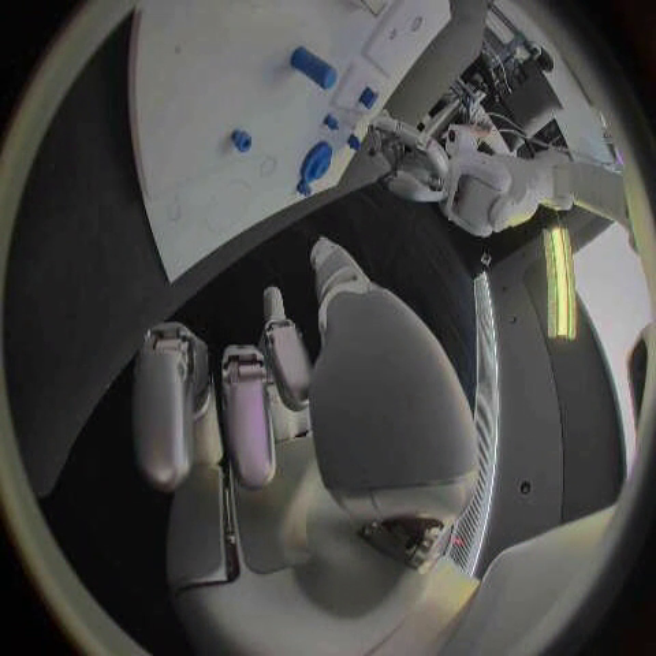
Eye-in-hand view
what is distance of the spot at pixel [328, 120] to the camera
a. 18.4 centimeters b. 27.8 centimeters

a

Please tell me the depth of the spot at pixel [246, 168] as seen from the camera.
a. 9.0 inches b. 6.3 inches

b

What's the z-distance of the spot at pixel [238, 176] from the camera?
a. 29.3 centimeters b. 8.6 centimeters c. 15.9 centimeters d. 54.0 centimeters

c

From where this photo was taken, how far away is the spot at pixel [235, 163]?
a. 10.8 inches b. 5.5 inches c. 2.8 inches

b

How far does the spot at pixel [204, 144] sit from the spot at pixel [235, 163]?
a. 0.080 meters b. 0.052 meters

b

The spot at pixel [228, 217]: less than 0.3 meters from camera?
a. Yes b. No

a

